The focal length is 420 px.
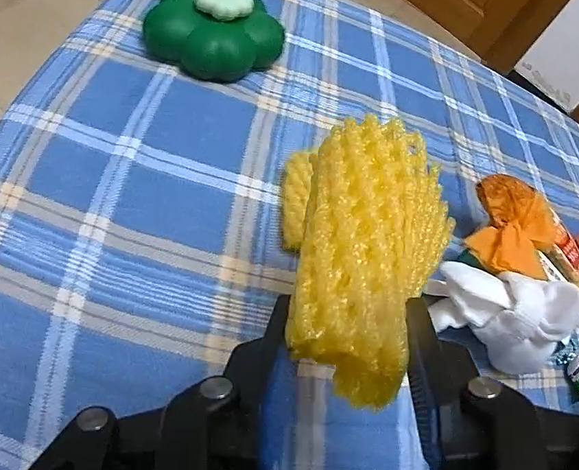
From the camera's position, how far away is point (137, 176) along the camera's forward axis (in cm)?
19.6

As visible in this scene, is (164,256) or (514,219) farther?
(514,219)

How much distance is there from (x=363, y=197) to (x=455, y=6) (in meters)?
2.05

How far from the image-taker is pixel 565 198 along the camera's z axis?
323mm

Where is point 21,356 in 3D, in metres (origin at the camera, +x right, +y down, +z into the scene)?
(-0.107, 0.049, 0.137)

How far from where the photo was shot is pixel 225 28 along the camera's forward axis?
23.4 cm

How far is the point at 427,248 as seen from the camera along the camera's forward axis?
0.432ft

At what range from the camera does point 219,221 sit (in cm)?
20.0

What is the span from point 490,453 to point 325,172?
10.3cm

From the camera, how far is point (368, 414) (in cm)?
17.2

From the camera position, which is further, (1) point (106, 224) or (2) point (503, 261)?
(2) point (503, 261)

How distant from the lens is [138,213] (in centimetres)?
18.7

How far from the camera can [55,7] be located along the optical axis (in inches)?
40.46

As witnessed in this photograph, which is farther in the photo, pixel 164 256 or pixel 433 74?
pixel 433 74

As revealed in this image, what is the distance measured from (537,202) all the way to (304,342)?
0.19m

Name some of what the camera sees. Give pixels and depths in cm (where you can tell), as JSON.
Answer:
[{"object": "yellow foam net", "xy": [362, 254]}, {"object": "bench", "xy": [88, 227], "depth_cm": 17.5}, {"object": "sock", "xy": [513, 316], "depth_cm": 17.5}]

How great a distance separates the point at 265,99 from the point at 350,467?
0.21 metres

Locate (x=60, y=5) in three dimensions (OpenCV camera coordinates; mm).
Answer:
(-752, -680, 1035)
